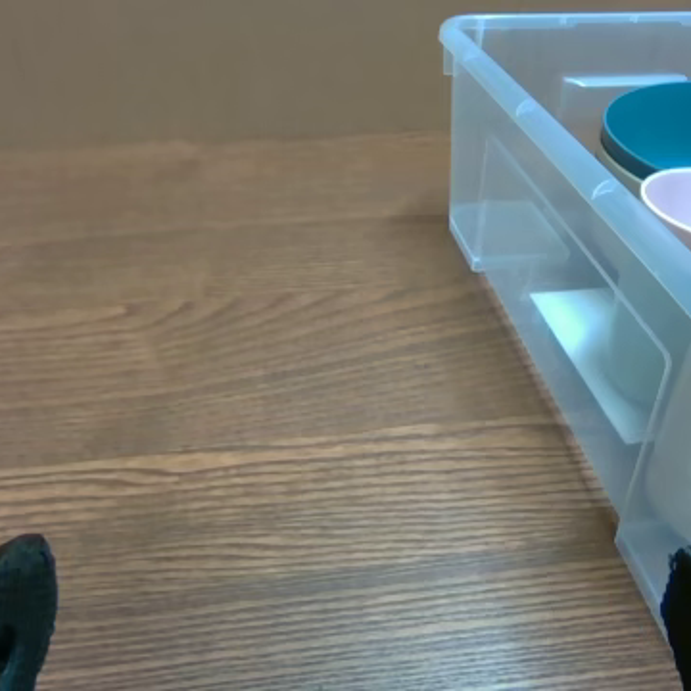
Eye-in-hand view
Question: lateral/vertical alignment correction for the blue bowl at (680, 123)
A: 21.5 centimeters to the right / 2.4 centimeters up
B: 21.5 centimeters to the right / 2.4 centimeters down
C: 21.5 centimeters to the left / 2.4 centimeters down
D: 21.5 centimeters to the left / 2.4 centimeters up
Answer: A

Question: How much does the wrist need to advance for the fingertips to be even with the blue bowl?
A: 96.9 centimeters
B: 37.9 centimeters
C: 60.6 centimeters
Answer: B

